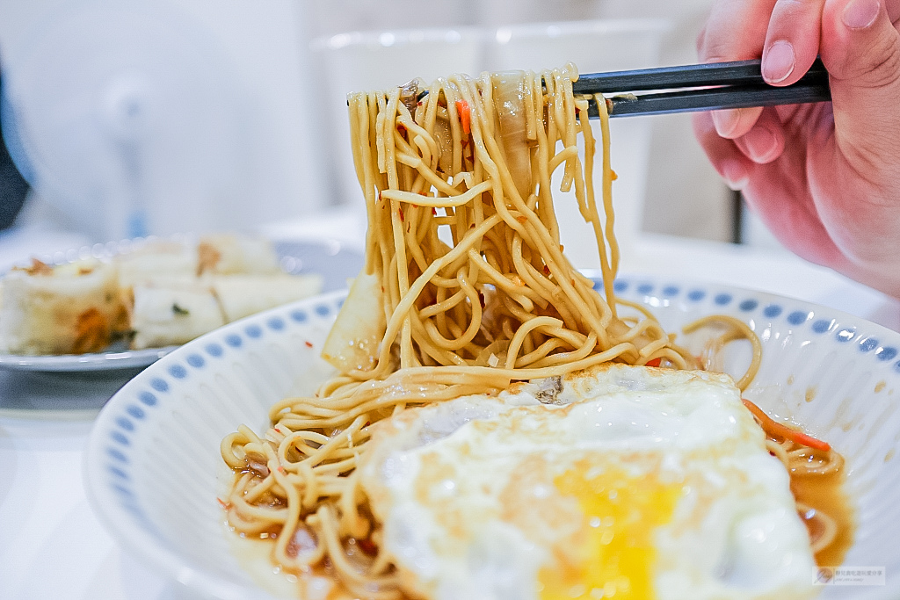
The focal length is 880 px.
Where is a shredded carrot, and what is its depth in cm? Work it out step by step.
Position in the image: (785, 430)
Edge pixels: (743, 405), (826, 451)
Size in pixels = √((826 − 743)² + (451 − 405)²) = 95 px
True size ≈ 3.1 cm
Depth = focal length × true size / size in pixels = 880 × 3.1 / 95 = 28.7 cm
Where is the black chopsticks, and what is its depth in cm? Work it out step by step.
Position in the image: (700, 88)
Edge pixels: (574, 91), (826, 84)
Size in pixels = √((826 − 574)² + (91 − 84)²) = 252 px
True size ≈ 8.5 cm
Depth = focal length × true size / size in pixels = 880 × 8.5 / 252 = 29.7 cm
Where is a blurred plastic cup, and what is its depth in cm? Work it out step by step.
Position in the image: (624, 133)
Edge pixels: (573, 21), (624, 251)
Size in pixels = √((624 − 573)² + (251 − 21)²) = 236 px
True size ≈ 12.1 cm
Depth = focal length × true size / size in pixels = 880 × 12.1 / 236 = 45.1 cm
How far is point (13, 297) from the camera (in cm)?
36.6
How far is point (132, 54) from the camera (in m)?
0.533
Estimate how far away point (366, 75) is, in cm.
47.2
